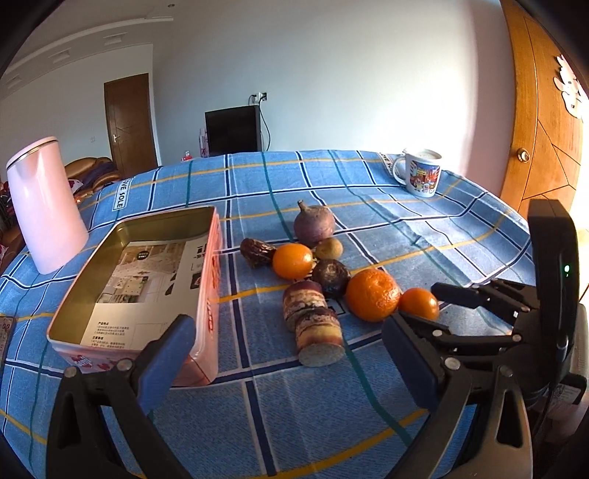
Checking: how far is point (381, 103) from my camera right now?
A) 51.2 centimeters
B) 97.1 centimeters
B
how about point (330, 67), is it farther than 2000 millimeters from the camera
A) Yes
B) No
B
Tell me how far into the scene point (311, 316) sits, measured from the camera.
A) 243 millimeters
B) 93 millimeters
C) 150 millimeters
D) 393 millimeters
C
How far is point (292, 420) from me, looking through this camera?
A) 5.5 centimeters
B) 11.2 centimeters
B
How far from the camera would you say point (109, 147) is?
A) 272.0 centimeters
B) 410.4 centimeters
A
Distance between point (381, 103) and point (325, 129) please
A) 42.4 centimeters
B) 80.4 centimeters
A
